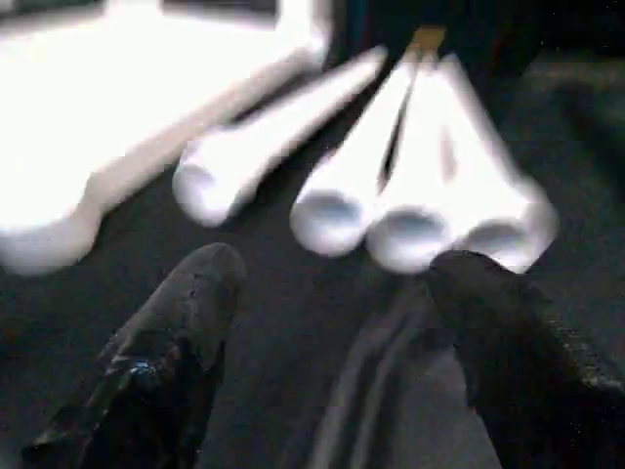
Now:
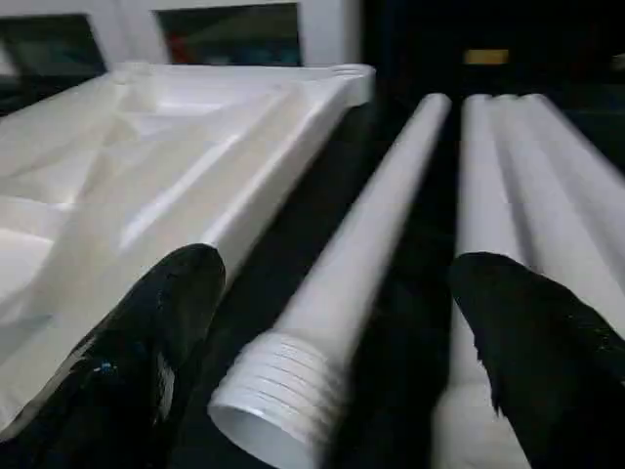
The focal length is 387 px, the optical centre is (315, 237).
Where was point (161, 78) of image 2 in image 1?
[147, 20]
